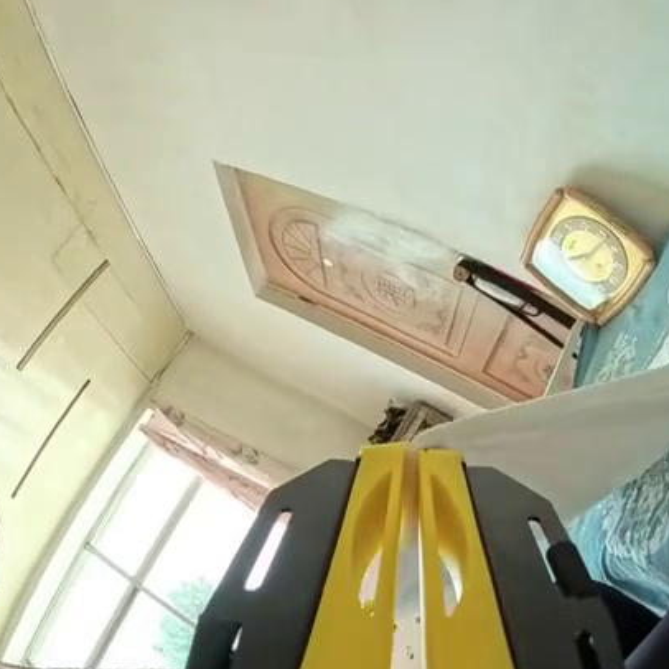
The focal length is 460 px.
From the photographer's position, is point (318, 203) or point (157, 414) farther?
point (157, 414)

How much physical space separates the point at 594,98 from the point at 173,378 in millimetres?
3504

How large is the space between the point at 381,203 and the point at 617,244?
2.809 ft

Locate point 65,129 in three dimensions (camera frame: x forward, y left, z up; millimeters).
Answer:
(2243, 1438, 1163)

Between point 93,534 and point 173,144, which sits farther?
point 93,534

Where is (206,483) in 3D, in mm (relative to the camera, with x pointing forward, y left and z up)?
(3586, 1063, -1154)

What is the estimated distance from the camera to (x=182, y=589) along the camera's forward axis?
314.7 cm

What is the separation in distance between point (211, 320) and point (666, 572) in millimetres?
3415

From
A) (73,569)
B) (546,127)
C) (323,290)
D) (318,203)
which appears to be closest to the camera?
(546,127)

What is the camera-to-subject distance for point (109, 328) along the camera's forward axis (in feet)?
10.289

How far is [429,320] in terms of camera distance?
7.416 feet

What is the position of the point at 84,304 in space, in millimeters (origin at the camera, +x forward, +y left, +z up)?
(2852, 1603, 267)

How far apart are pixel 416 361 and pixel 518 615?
2520 mm

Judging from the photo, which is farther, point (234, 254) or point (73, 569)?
point (73, 569)

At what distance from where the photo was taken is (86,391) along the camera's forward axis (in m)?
3.146

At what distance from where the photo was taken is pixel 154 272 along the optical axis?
330.5 cm

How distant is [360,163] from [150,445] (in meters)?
3.071

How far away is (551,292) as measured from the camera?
4.718ft

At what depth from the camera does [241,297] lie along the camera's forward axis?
9.775 ft

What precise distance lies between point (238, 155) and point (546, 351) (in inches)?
60.99

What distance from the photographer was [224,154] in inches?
78.18

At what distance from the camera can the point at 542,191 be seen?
128.8 cm

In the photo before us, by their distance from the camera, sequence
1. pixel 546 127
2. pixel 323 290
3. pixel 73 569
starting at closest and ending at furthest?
1. pixel 546 127
2. pixel 323 290
3. pixel 73 569
